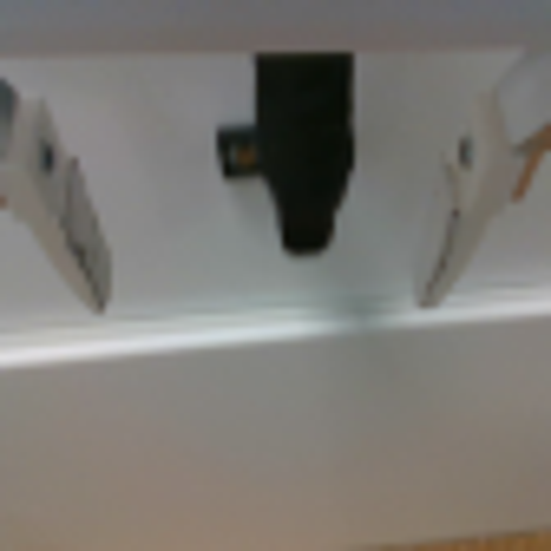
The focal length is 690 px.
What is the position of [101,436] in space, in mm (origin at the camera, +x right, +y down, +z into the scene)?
(-101, 90, 388)

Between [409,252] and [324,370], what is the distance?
0.080 meters

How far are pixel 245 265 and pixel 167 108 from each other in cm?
9.1

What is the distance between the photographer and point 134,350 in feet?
1.131

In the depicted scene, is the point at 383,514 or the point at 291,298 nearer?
the point at 291,298

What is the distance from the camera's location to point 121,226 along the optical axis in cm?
31.3

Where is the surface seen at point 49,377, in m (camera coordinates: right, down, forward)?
(-0.117, 0.051, 0.349)

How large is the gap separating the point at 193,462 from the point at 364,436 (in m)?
0.104

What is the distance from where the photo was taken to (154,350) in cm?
34.6

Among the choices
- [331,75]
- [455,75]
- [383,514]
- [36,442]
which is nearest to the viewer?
[331,75]

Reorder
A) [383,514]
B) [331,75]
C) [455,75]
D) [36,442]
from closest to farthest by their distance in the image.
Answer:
[331,75]
[455,75]
[36,442]
[383,514]

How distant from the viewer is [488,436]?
43.7cm

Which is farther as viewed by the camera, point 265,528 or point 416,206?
point 265,528

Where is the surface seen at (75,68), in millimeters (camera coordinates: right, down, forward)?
(-79, -80, 266)

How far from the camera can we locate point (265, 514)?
46.9 centimetres

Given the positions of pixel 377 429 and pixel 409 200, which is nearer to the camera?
pixel 409 200

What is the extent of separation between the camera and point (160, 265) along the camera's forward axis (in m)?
0.330

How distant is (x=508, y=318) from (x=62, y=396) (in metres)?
0.237

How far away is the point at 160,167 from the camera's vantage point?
29.5 cm

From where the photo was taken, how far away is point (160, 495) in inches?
17.14

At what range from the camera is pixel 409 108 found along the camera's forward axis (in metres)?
0.295

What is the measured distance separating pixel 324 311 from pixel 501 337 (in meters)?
0.100

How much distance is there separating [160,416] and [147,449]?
0.105ft
